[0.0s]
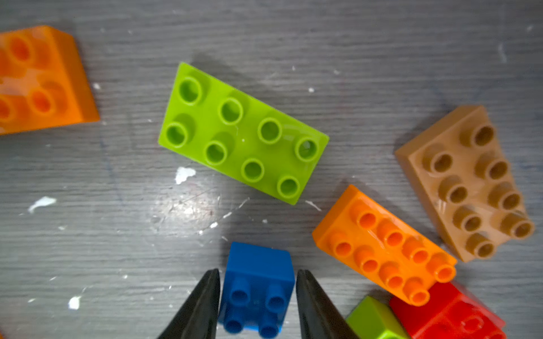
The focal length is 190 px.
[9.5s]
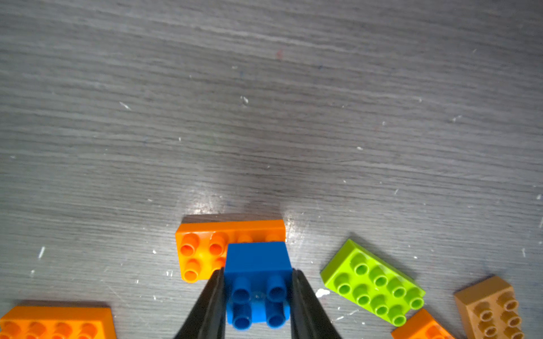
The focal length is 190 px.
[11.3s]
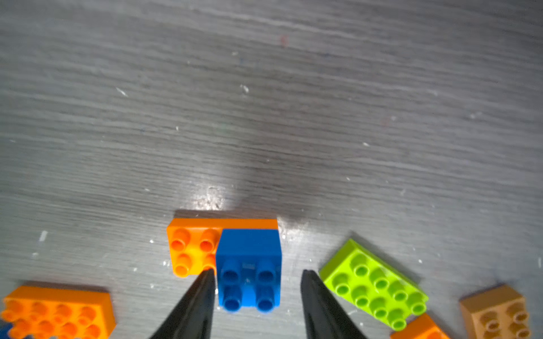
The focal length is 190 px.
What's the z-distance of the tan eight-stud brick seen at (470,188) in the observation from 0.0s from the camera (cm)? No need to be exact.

approximately 8 cm

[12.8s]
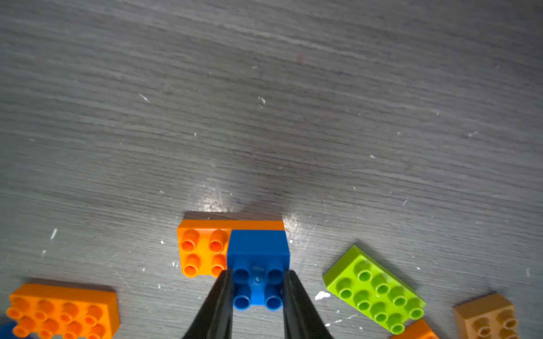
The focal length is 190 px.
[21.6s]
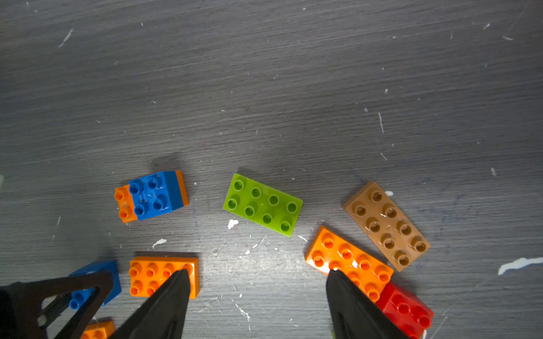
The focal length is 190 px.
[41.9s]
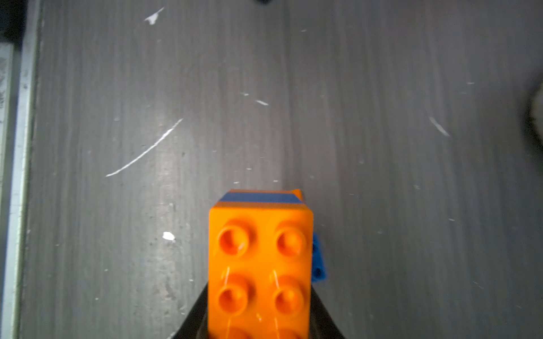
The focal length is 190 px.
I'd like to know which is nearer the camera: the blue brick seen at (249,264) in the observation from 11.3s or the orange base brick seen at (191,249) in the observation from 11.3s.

the blue brick

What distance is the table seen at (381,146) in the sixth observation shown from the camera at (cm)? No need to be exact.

approximately 18 cm

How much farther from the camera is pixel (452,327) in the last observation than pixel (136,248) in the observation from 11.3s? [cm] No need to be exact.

4 cm

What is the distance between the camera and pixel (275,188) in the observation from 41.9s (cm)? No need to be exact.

approximately 17 cm

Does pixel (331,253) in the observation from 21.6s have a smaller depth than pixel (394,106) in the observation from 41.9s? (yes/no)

yes

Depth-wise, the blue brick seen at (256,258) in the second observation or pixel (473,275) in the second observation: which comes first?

the blue brick seen at (256,258) in the second observation

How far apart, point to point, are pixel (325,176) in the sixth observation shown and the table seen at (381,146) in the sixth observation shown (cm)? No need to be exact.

approximately 6 cm

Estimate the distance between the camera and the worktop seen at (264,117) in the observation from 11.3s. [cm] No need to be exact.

approximately 10 cm

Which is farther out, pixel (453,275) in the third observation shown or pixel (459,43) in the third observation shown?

pixel (453,275) in the third observation shown

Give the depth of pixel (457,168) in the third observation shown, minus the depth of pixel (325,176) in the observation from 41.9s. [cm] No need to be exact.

-7 cm

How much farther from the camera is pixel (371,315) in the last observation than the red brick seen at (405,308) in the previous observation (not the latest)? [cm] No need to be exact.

2 cm

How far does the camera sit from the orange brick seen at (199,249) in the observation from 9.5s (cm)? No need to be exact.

approximately 11 cm

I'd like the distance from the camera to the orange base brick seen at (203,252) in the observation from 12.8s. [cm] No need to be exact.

approximately 11 cm

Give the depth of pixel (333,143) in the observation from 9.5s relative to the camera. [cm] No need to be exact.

approximately 11 cm

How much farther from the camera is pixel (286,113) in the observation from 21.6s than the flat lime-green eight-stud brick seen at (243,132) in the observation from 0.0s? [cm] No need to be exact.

9 cm

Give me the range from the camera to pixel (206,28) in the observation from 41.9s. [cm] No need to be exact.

approximately 18 cm

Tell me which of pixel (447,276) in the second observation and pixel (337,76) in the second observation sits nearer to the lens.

pixel (337,76) in the second observation

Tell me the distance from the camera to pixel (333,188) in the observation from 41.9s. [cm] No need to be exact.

approximately 17 cm

